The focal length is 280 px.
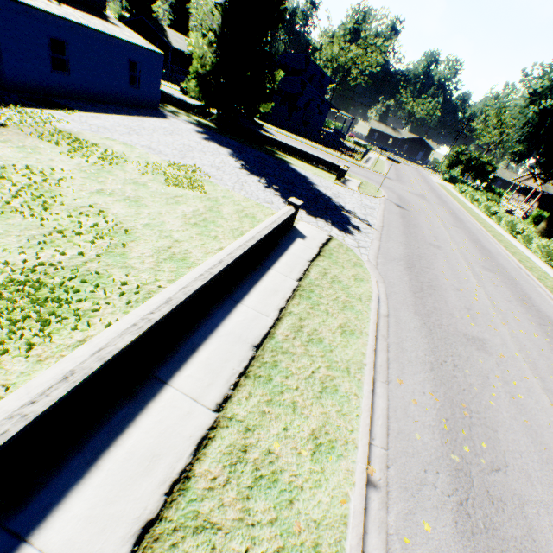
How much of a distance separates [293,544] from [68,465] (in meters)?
2.45

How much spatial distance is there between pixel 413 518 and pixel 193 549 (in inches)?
108

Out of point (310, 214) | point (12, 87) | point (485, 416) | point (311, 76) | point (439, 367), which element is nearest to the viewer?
point (485, 416)

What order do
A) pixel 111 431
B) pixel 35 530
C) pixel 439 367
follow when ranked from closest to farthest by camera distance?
pixel 35 530 → pixel 111 431 → pixel 439 367

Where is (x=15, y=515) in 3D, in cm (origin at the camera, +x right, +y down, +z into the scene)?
(-230, 211, 244)

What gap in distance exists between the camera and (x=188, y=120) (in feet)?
69.6

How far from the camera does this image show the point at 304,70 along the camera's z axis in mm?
45281

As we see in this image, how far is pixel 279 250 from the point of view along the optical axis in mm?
8203

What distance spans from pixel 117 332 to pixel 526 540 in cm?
610

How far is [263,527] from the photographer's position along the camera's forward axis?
290 centimetres

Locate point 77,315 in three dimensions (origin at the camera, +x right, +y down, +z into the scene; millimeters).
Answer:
(-3129, 618, 4344)

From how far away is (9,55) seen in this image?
12.5 metres

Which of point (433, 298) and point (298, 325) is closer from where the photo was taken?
point (298, 325)

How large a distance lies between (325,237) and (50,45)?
16.7 meters

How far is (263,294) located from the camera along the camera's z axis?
6207mm

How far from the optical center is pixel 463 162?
57562 mm

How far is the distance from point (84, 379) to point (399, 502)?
4174 mm

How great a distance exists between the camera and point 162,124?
1717 cm

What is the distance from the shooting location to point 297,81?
37.9 m

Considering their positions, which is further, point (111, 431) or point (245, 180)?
point (245, 180)

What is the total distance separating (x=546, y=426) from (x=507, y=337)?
11.0ft

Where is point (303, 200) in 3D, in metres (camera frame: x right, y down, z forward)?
(1.34, -3.77, 13.64)

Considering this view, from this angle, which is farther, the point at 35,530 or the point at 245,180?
the point at 245,180
